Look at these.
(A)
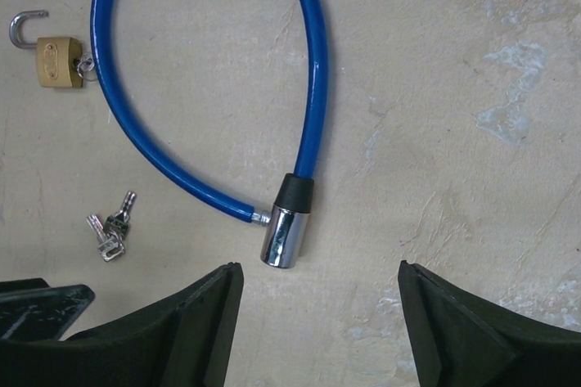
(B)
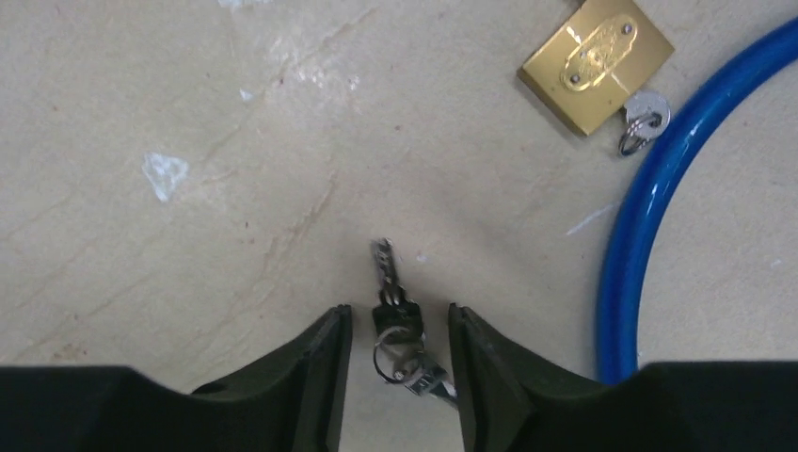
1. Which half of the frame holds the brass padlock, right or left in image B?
right
